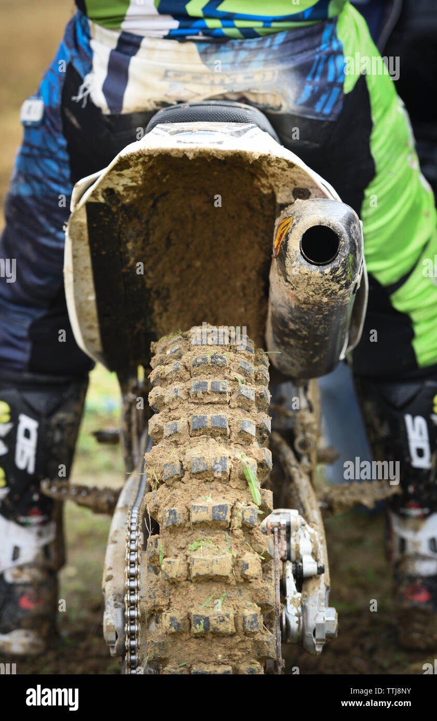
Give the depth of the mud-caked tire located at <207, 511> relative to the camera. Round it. 1.1m
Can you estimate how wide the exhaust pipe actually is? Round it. 0.1m
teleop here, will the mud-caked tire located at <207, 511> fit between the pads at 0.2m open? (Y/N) Y
